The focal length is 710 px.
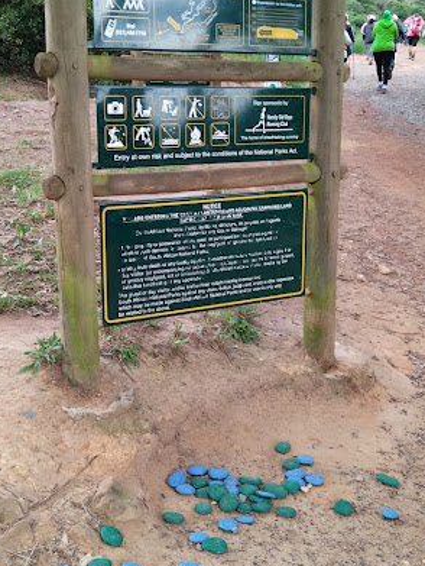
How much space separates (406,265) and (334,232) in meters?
2.37

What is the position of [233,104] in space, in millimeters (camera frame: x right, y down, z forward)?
(113, -996, 3958)

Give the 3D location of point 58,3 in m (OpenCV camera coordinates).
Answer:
(-0.74, -1.34, 3.31)

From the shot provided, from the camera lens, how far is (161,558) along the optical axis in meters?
2.99

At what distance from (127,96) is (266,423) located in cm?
199

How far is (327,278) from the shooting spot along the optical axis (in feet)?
15.0

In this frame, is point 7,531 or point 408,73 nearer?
point 7,531

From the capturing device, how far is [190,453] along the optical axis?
3.79 metres

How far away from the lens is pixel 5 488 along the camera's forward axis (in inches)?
118

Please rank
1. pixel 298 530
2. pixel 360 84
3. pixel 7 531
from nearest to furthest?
pixel 7 531 < pixel 298 530 < pixel 360 84

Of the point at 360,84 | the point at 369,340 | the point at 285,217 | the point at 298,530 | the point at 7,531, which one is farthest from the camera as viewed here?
the point at 360,84

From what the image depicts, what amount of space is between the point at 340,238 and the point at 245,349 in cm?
285

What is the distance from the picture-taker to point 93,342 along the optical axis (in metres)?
3.73

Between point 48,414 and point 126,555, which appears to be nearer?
point 126,555

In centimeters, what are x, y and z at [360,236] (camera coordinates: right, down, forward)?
(146, -47, 721)

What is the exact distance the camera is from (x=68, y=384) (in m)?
3.71

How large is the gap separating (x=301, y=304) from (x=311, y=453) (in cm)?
166

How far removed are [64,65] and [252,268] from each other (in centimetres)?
163

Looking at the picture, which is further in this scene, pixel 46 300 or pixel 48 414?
pixel 46 300

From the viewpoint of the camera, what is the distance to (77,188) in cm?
350

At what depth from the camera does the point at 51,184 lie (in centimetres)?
343

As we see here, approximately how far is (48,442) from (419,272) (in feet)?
14.0

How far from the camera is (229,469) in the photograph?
3.75 meters
